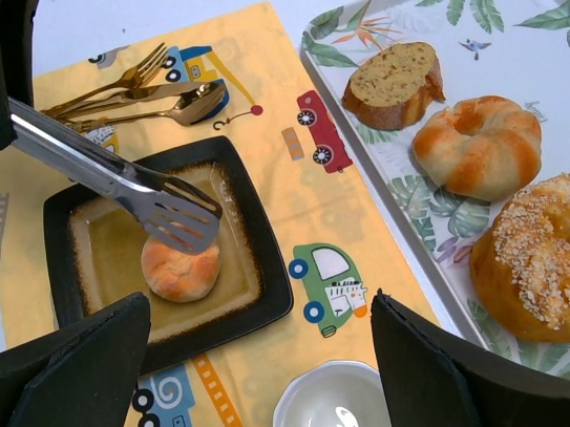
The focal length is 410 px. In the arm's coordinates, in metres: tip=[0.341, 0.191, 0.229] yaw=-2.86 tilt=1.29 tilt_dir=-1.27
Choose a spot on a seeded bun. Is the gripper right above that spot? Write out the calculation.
Seeded bun: pixel (545, 262)
Spot straight below the gripper: (279, 375)
Gap right in the image ~ 0.185 m
Gap up in the image ~ 0.064 m
Image right, in the arm's axes = (cos(yaw), sin(yaw)) = (cos(-2.86), sin(-2.86)) = (-0.961, -0.278)
Image up, in the arm's axes = (-sin(yaw), cos(yaw)) = (0.278, -0.961)
Move = gap right * image right + gap up * image up = 0.185 * (-0.961, -0.278) + 0.064 * (0.278, -0.961) = (-0.160, -0.113) m
New position = tip + move = (0.341, 0.191) + (-0.160, -0.113) = (0.181, 0.078) m
Length of the move = sqrt((-0.160)**2 + (-0.113)**2) = 0.196 m
Lined up (within 0.02 m)? 0.196 >= 0.02, so no
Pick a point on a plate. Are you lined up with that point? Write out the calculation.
Plate: pixel (277, 283)
Spot straight below the gripper: (279, 375)
Gap right in the image ~ -0.001 m
Gap up in the image ~ 0.072 m
Image right, in the arm's axes = (cos(yaw), sin(yaw)) = (cos(-2.86), sin(-2.86)) = (-0.961, -0.278)
Image up, in the arm's axes = (-sin(yaw), cos(yaw)) = (0.278, -0.961)
Move = gap right * image right + gap up * image up = -0.001 * (-0.961, -0.278) + 0.072 * (0.278, -0.961) = (0.021, -0.069) m
New position = tip + move = (0.341, 0.191) + (0.021, -0.069) = (0.362, 0.122) m
Length of the move = sqrt(0.021**2 + (-0.069)**2) = 0.072 m
Lined up (within 0.02 m)? 0.072 >= 0.02, so no
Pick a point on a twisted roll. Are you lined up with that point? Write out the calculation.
Twisted roll: pixel (477, 131)
Spot straight below the gripper: (279, 375)
Gap right in the image ~ 0.186 m
Gap up in the image ~ 0.220 m
Image right, in the arm's axes = (cos(yaw), sin(yaw)) = (cos(-2.86), sin(-2.86)) = (-0.961, -0.278)
Image up, in the arm's axes = (-sin(yaw), cos(yaw)) = (0.278, -0.961)
Move = gap right * image right + gap up * image up = 0.186 * (-0.961, -0.278) + 0.220 * (0.278, -0.961) = (-0.118, -0.263) m
New position = tip + move = (0.341, 0.191) + (-0.118, -0.263) = (0.223, -0.072) m
Length of the move = sqrt((-0.118)**2 + (-0.263)**2) = 0.288 m
Lined up (within 0.02 m)? 0.288 >= 0.02, so no
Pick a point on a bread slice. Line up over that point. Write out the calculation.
Bread slice: pixel (393, 84)
Spot straight below the gripper: (279, 375)
Gap right in the image ~ 0.113 m
Gap up in the image ~ 0.279 m
Image right, in the arm's axes = (cos(yaw), sin(yaw)) = (cos(-2.86), sin(-2.86)) = (-0.961, -0.278)
Image up, in the arm's axes = (-sin(yaw), cos(yaw)) = (0.278, -0.961)
Move = gap right * image right + gap up * image up = 0.113 * (-0.961, -0.278) + 0.279 * (0.278, -0.961) = (-0.031, -0.300) m
New position = tip + move = (0.341, 0.191) + (-0.031, -0.300) = (0.310, -0.109) m
Length of the move = sqrt((-0.031)**2 + (-0.300)**2) = 0.302 m
Lined up already (within 0.02 m)? 0.302 >= 0.02, so no
